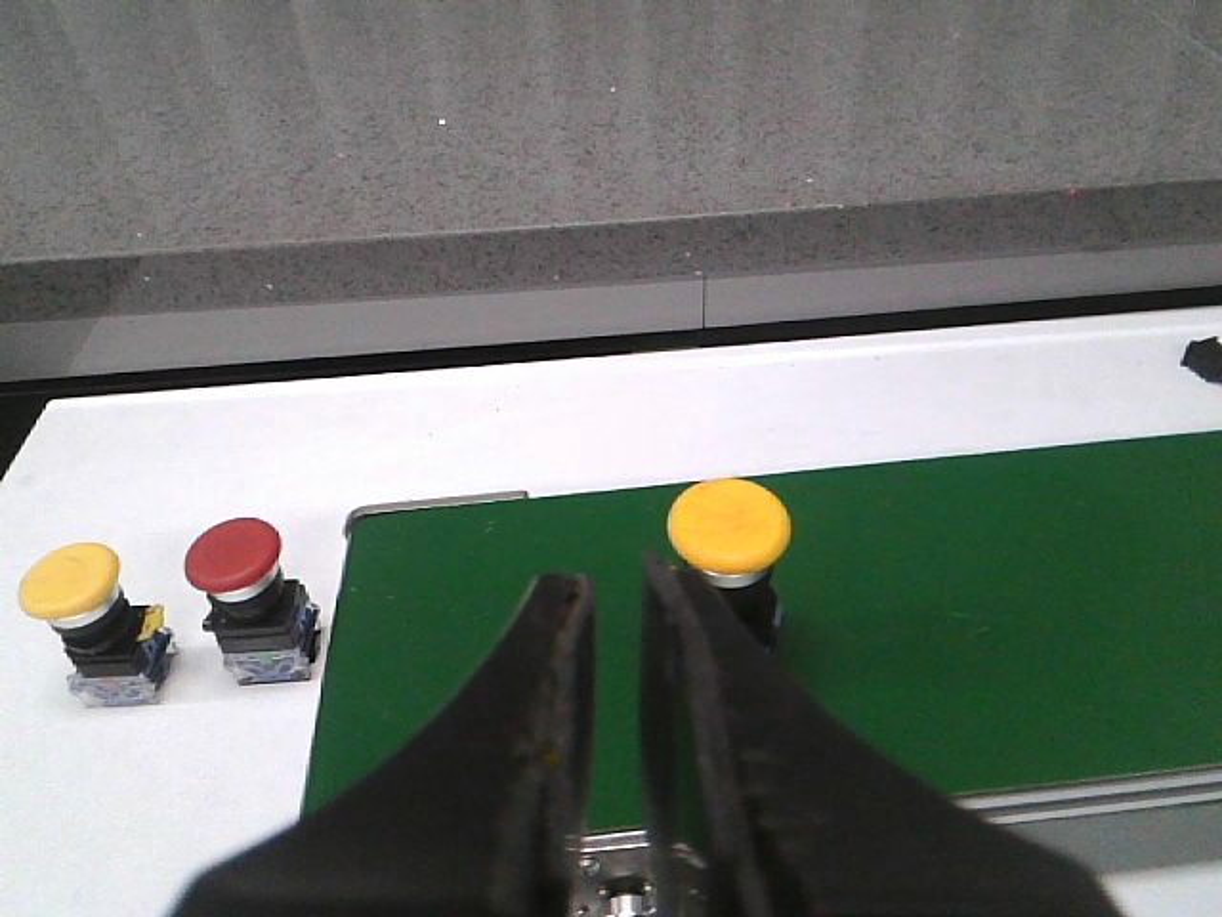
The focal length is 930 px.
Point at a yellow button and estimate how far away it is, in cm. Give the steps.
Position in the image: (728, 526)
Endpoints: (669, 526), (789, 526)
Size in pixels = 789 - 669 = 120 px
Real size ≈ 3.9 cm
Depth = focal length * real size / size in pixels = 930 * 3.9 / 120 = 30.2 cm
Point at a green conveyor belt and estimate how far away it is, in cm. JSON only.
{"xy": [1007, 616], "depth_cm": 34.8}
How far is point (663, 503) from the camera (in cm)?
40.1
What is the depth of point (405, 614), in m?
0.367
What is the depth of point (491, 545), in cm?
39.0
